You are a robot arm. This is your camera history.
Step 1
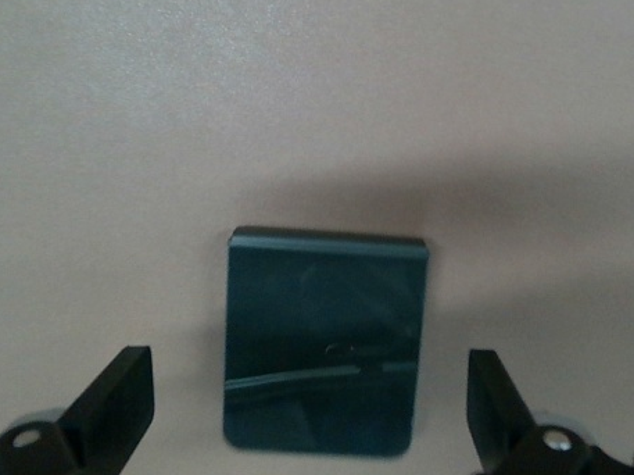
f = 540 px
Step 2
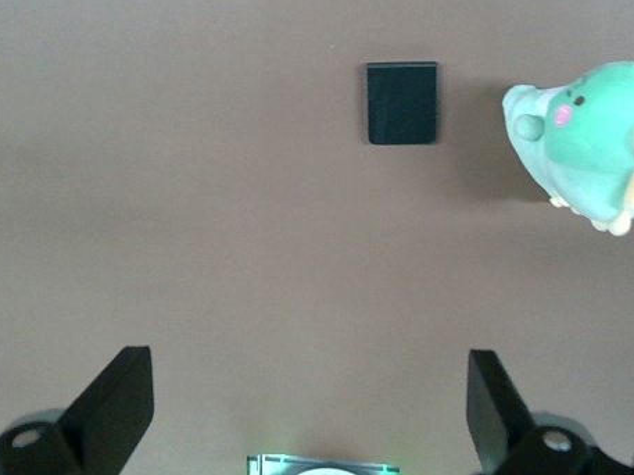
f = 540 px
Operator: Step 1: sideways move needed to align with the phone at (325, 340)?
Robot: right by 0.2 cm
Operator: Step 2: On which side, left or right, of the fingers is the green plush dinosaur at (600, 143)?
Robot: right
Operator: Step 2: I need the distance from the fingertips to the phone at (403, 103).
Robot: 42.3 cm
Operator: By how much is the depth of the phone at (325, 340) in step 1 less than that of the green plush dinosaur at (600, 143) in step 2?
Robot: 19.4 cm
